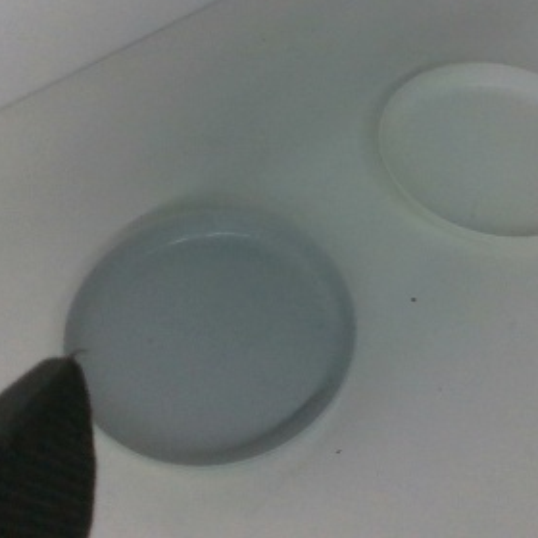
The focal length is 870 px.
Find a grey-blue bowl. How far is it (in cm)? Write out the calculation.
Pixel: (210, 325)
Opposite edges: (110, 434), (306, 239)
Size in the image = √((306 - 110)² + (434 - 239)²) = 276 px
Actual size ≈ 19.3 cm
Distance from the camera = focal length · actual size / size in the image = 870 · 19.3 / 276 = 60.8 cm
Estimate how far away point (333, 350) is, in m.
0.58
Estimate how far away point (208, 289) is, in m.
0.62
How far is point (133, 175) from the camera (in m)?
0.69
